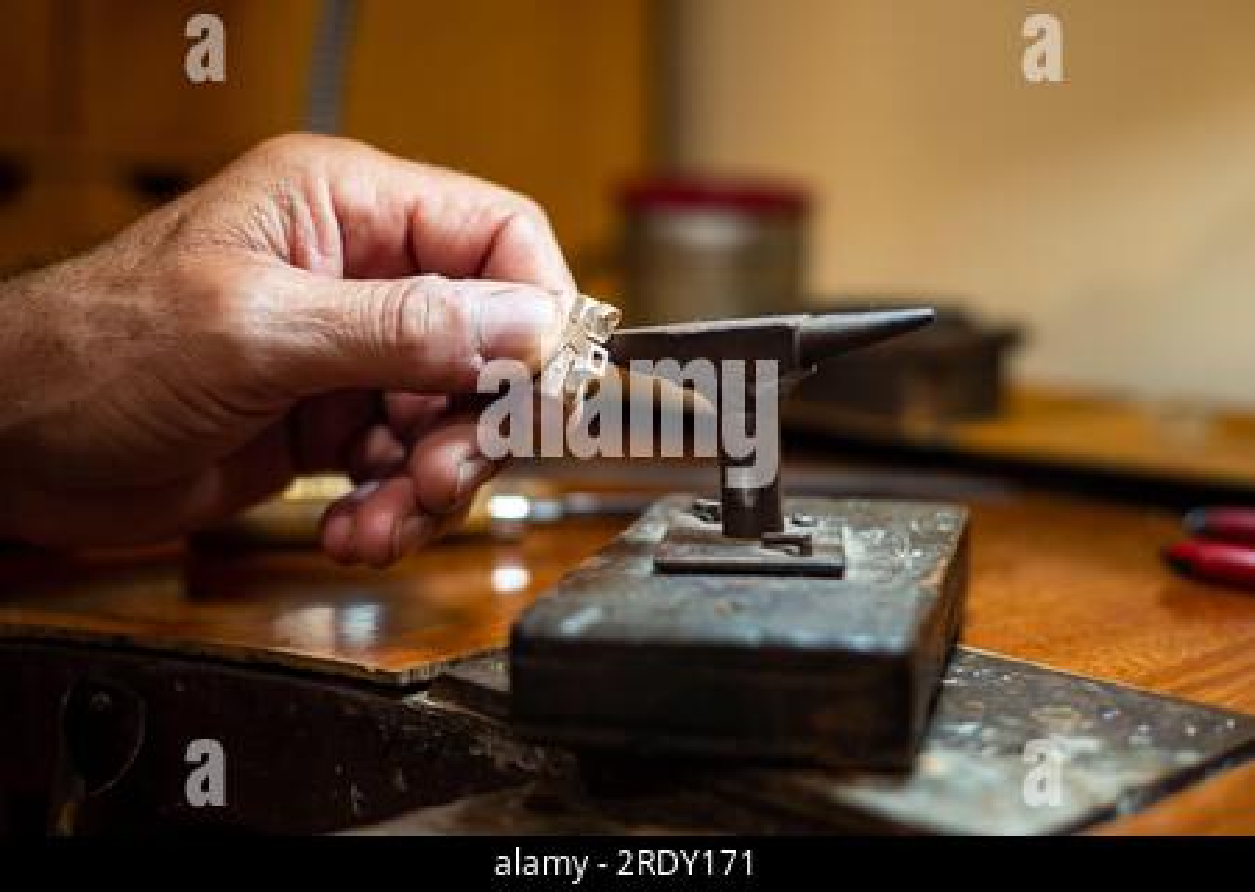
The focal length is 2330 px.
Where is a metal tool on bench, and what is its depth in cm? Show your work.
Pixel: (751, 595)
Opposite edges: (617, 745), (930, 310)
Size in the image = √((930 − 617)² + (745 − 310)²) = 536 px
Actual size ≈ 12.5 cm
Distance from the camera = focal length × actual size ÷ size in the image = 2330 × 12.5 ÷ 536 = 54.3 cm
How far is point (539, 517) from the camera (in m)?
0.83
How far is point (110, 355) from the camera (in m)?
0.68
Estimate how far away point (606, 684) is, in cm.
53.8
